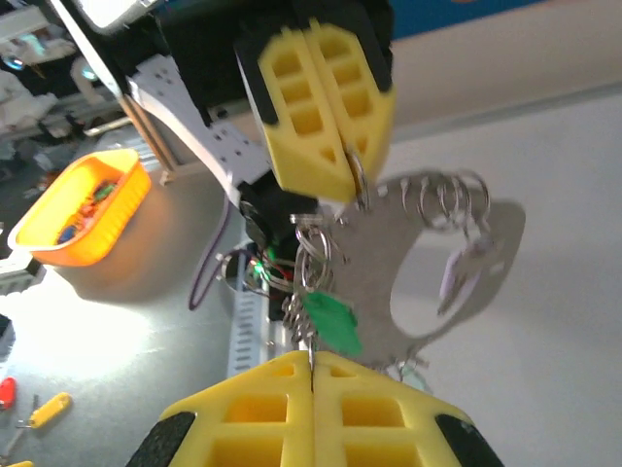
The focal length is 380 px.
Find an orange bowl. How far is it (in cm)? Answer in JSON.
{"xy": [82, 209], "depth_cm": 72.5}
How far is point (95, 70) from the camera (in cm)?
45.2
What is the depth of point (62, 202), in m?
0.701
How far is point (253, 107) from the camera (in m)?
0.143
